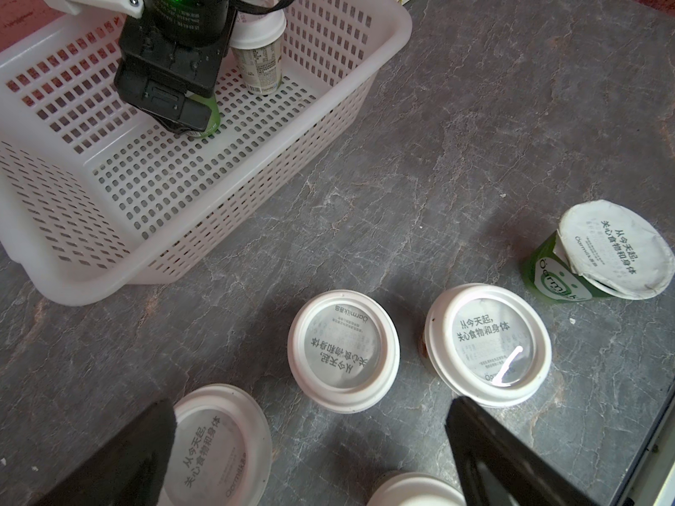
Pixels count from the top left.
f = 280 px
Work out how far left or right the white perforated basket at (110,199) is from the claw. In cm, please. Left by 22.4 centimeters.
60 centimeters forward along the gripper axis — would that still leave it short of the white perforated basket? No.
